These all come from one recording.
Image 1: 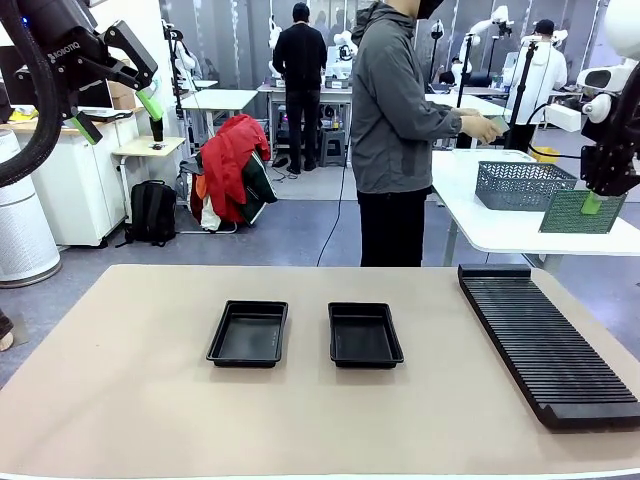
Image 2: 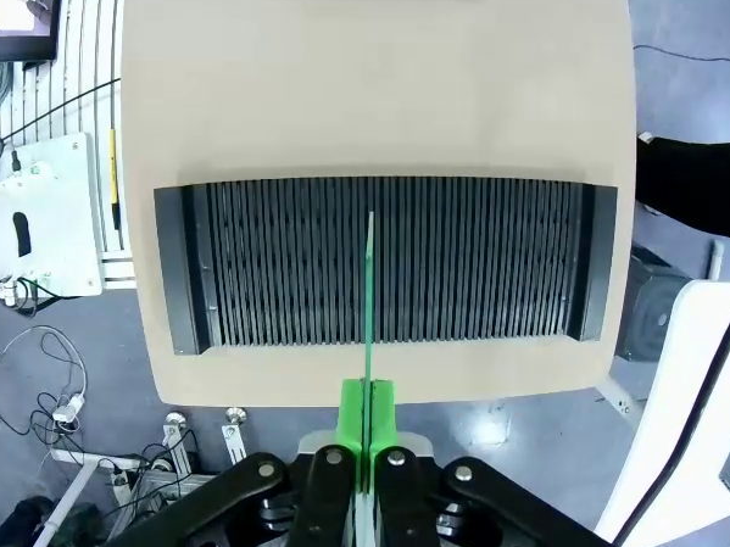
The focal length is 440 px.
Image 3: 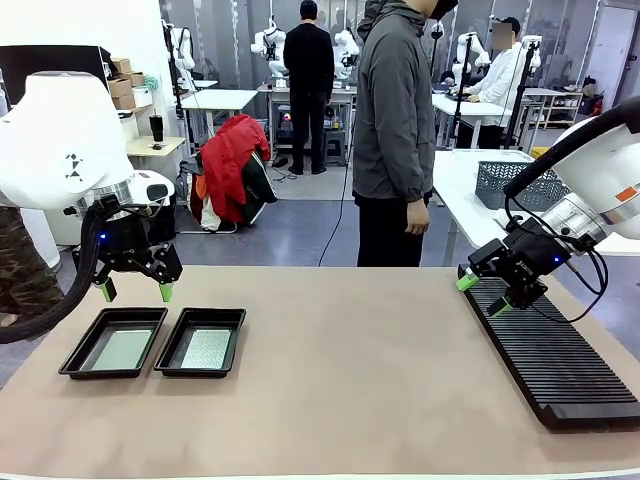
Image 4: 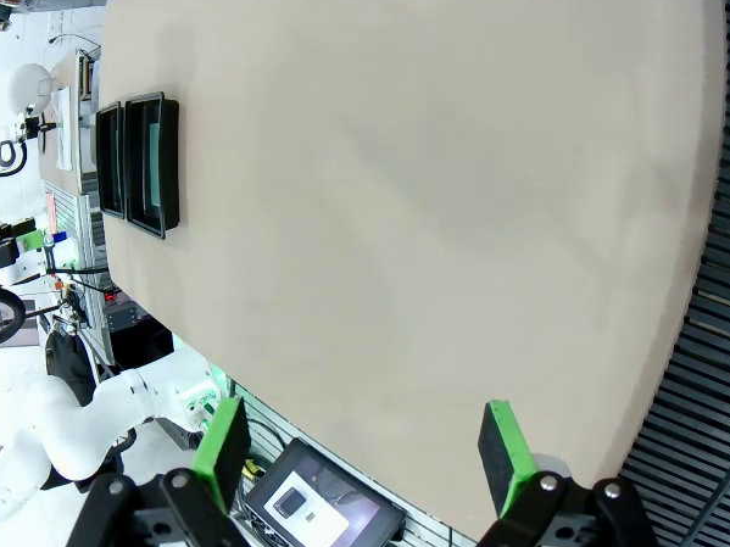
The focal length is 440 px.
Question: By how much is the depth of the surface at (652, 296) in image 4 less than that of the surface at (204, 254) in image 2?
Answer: 22.8 cm.

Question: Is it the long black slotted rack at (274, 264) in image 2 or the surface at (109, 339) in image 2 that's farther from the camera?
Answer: The surface at (109, 339) in image 2.

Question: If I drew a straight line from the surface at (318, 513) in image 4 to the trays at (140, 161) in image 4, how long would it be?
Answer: About 60.8 cm.

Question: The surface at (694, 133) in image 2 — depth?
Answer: About 130.5 cm.

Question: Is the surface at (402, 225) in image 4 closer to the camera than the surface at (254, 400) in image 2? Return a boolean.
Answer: True

